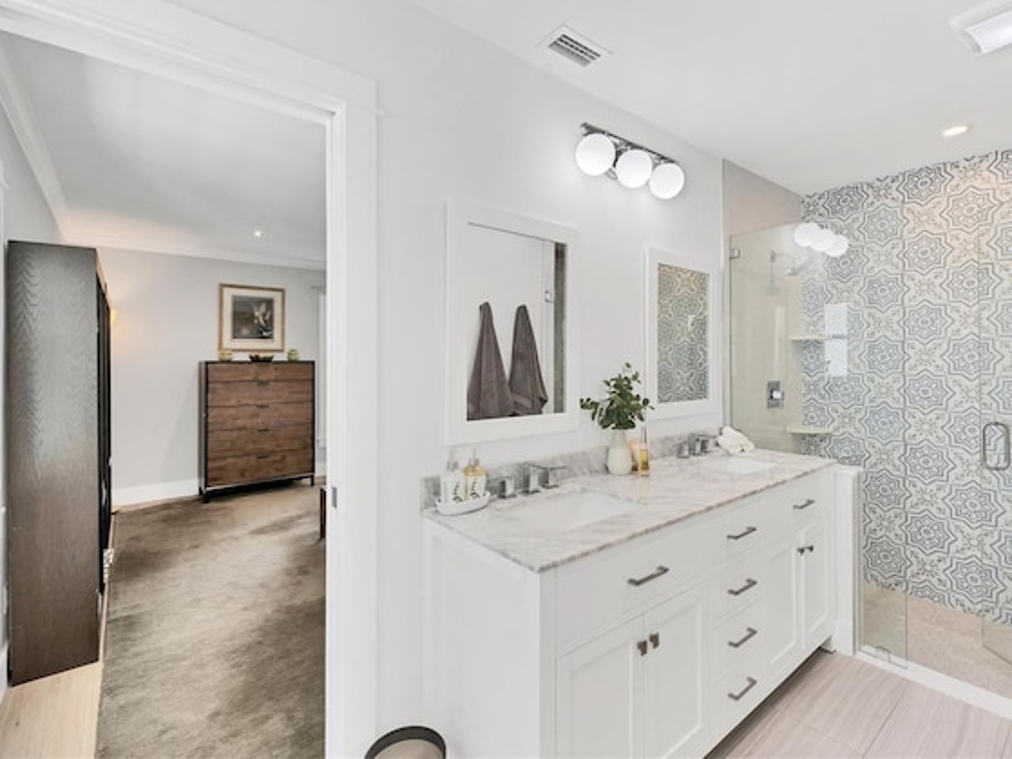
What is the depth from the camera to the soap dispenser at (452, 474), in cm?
164.7
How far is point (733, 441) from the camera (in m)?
2.668
